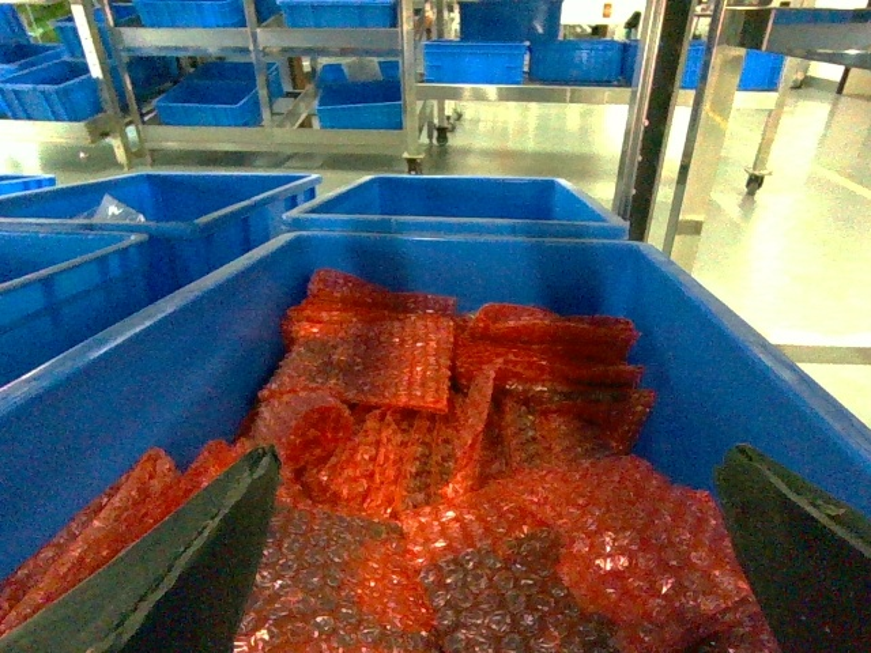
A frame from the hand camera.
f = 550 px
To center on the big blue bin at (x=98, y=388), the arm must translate left.
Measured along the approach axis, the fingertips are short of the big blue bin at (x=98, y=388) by 5.5 inches.
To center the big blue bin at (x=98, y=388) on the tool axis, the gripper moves 7.1 inches left and 3.4 inches down.
